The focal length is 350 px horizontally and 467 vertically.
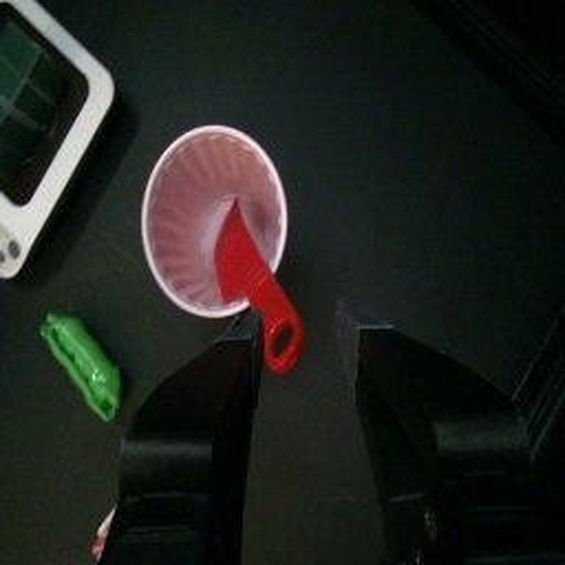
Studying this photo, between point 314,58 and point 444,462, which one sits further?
point 314,58

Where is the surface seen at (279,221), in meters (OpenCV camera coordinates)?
(-0.004, -0.032, 0.250)

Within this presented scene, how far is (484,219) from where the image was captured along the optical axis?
1.133ft

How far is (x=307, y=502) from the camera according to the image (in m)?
0.34

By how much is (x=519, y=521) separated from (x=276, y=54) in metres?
0.36

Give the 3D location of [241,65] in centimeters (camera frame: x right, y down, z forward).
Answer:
(-4.4, -16.7, 35.7)

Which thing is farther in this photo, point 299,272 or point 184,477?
point 299,272

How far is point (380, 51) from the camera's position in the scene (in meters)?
0.35

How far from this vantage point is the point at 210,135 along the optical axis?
242mm

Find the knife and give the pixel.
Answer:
[250, 285]

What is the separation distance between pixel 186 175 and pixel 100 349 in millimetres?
162

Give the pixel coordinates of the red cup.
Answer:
(215, 221)

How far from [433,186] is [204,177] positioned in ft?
0.74

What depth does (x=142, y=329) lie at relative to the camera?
13.71 inches

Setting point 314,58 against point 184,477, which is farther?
point 314,58

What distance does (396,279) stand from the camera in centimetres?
34.5

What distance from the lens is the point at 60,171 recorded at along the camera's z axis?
31.9 centimetres

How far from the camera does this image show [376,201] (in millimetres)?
349

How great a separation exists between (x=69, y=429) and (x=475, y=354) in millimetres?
409
